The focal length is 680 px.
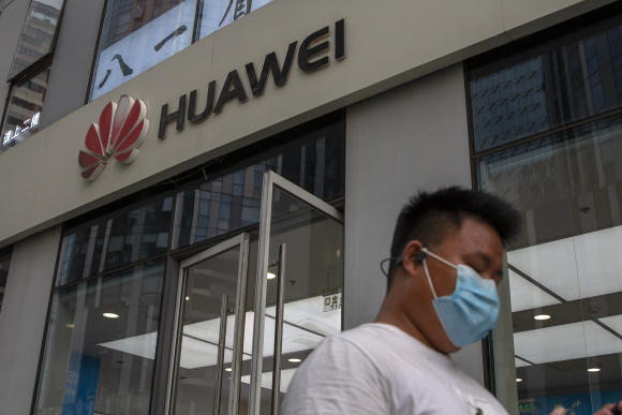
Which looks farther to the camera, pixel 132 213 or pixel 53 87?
pixel 53 87

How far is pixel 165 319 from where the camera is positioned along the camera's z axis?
5207 mm

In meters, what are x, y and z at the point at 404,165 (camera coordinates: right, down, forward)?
(0.57, -0.25, 4.14)

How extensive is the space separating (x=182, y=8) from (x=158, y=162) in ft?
5.57

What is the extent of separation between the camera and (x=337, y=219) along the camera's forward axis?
4.31 metres

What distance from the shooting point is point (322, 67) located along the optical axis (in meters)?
4.65

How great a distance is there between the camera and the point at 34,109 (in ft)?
25.2

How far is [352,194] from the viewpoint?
4309 mm

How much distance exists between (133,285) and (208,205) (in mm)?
993

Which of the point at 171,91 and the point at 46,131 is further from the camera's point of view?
the point at 46,131

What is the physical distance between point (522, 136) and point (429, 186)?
1.92 feet

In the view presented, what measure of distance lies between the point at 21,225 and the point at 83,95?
143 centimetres

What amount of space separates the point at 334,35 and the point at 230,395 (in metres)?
2.45

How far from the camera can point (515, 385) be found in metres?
3.31

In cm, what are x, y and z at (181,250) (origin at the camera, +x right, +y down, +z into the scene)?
(-102, 34, 541)

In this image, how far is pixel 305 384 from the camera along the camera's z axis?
3.74 ft

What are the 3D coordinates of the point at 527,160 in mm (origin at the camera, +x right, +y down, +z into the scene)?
(1191, -259, 3720)

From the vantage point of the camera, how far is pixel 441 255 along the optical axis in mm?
1481

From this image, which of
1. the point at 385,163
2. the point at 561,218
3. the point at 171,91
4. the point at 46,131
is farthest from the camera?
the point at 46,131

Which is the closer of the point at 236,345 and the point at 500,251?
the point at 500,251

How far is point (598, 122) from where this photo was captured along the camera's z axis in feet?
11.5

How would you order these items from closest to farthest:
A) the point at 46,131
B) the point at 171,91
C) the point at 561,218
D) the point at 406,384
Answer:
the point at 406,384
the point at 561,218
the point at 171,91
the point at 46,131

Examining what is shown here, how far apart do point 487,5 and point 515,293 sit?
1663 millimetres
